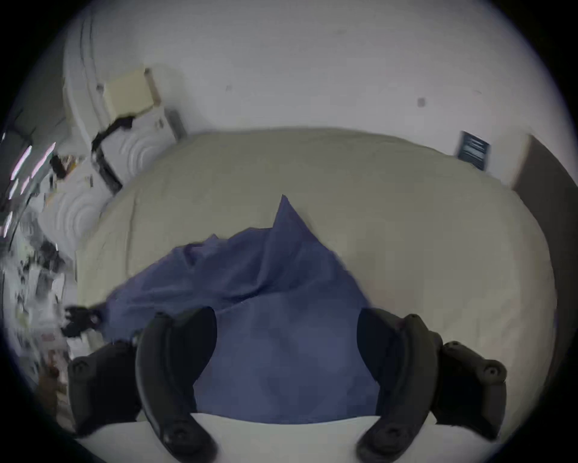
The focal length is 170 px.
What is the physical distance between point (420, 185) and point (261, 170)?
1.317 feet

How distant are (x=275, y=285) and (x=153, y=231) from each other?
0.363m

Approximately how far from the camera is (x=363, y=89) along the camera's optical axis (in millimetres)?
500

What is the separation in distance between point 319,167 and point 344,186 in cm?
9.7

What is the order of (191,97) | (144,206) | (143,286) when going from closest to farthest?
(143,286), (144,206), (191,97)

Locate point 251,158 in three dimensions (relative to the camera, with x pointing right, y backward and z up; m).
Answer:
(-0.116, -0.492, 0.228)

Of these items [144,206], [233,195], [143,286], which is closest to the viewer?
[143,286]

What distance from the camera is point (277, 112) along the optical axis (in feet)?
2.437

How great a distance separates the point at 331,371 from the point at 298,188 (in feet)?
1.065

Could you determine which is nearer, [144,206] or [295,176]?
[295,176]

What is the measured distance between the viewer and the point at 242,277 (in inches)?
8.84

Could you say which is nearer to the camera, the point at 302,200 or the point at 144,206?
the point at 302,200

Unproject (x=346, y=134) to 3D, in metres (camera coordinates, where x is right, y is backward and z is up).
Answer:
(0.208, -0.539, 0.355)

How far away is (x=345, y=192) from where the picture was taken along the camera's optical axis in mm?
329

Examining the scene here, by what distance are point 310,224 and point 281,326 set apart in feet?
0.556

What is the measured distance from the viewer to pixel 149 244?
0.323 metres

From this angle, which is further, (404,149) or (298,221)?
(404,149)

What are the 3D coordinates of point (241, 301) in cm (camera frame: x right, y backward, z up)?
(-6.3, -20.8, -9.1)

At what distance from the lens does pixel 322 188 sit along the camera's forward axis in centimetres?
34.6

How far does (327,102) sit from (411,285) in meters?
0.776

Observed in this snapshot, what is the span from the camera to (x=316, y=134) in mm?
560

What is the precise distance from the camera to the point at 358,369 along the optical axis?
5.50 inches

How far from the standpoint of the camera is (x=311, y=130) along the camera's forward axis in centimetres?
60.2
